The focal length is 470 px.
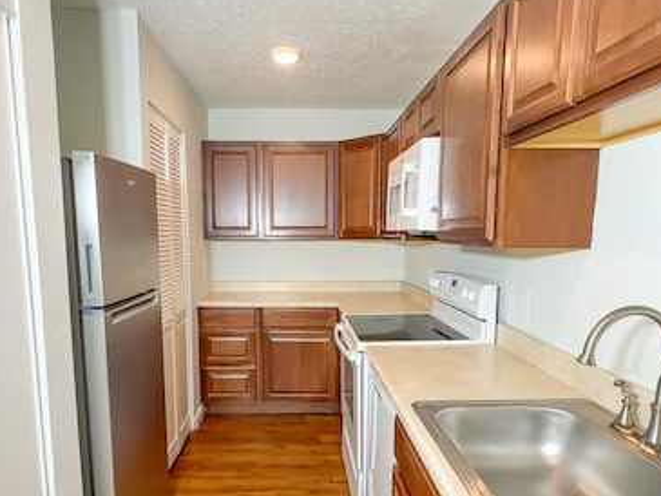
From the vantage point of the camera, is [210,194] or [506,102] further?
[210,194]

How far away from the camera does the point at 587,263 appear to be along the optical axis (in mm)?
1597

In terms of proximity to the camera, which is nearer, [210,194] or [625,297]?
[625,297]

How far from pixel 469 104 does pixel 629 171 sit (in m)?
0.57

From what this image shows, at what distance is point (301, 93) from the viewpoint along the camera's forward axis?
3531 mm

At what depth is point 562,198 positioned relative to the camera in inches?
61.5

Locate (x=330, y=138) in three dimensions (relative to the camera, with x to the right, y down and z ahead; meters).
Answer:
(-0.01, -0.88, 4.04)

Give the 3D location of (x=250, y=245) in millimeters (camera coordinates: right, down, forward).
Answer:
(-692, -1, 4033)

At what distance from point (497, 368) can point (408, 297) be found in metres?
2.01

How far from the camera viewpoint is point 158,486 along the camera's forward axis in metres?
2.08

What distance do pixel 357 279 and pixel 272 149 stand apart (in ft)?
4.28

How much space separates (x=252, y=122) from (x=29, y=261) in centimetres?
290

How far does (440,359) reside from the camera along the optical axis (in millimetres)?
1891

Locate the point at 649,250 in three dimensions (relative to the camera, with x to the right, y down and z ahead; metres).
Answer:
(0.85, 0.02, 1.32)

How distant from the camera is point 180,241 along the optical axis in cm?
302

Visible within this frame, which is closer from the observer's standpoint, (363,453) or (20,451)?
(20,451)

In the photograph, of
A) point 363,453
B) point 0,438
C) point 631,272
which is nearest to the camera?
point 0,438

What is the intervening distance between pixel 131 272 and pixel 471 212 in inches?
51.4

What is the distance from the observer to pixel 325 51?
271cm

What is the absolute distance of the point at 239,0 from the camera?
210cm

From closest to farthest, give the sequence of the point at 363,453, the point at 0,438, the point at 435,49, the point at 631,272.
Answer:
the point at 0,438, the point at 631,272, the point at 363,453, the point at 435,49

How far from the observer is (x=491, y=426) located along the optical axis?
1.37m

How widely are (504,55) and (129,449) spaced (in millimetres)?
1928
